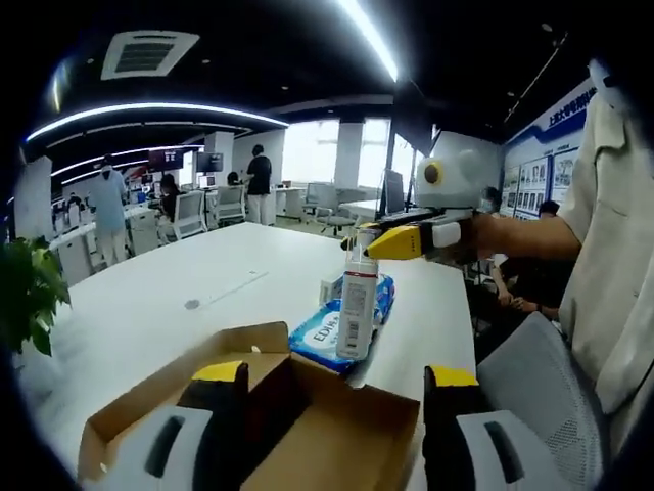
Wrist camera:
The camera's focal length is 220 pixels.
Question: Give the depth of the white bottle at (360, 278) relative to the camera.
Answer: 17.6 centimetres.

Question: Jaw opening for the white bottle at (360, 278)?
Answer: 2.8 centimetres.

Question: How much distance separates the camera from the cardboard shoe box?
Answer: 20.1 centimetres.

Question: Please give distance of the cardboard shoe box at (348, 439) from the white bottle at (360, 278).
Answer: 20.1 centimetres.

